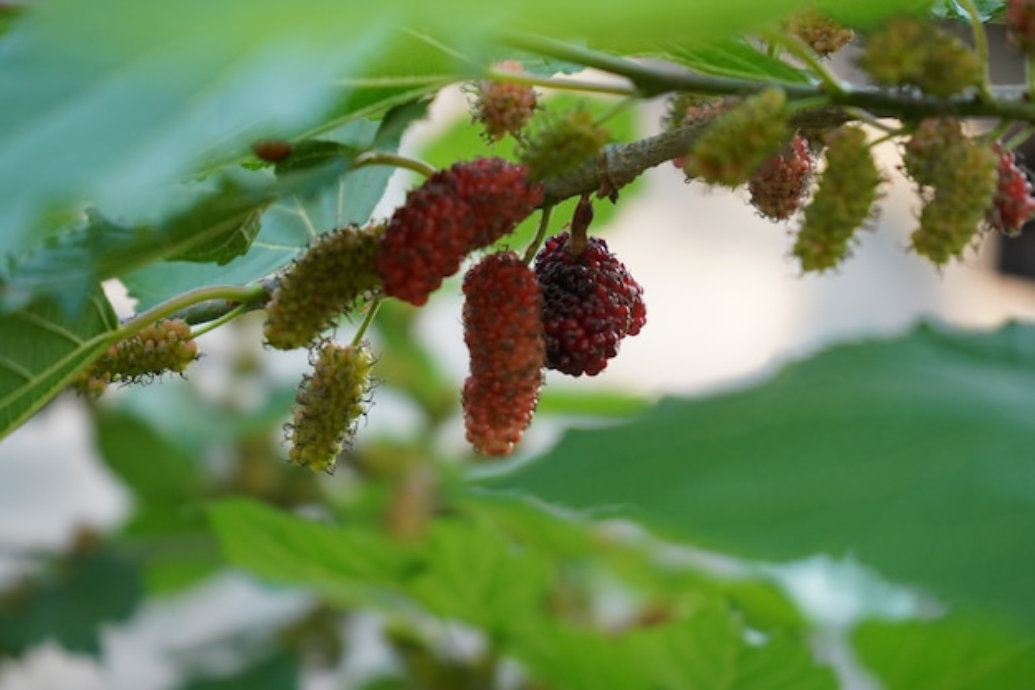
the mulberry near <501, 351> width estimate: 11 mm
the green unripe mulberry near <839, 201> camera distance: 294 mm
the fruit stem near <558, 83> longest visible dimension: 22 mm
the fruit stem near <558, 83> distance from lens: 313 mm
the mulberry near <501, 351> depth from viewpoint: 311 mm
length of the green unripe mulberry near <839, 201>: 20 mm
